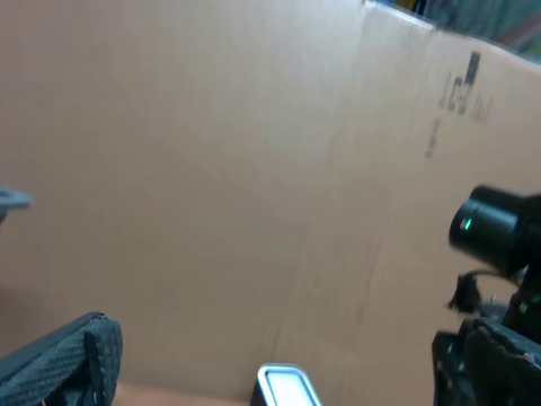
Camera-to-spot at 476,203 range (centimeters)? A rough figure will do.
33 centimeters
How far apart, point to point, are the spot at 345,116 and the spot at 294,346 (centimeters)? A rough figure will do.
43 centimeters
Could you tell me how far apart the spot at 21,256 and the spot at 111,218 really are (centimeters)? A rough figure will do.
15 centimeters
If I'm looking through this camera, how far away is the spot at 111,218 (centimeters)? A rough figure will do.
61 centimeters
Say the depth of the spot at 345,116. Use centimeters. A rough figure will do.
67 centimeters
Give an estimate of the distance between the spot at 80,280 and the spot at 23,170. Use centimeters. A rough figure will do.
20 centimeters
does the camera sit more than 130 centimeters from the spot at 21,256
No
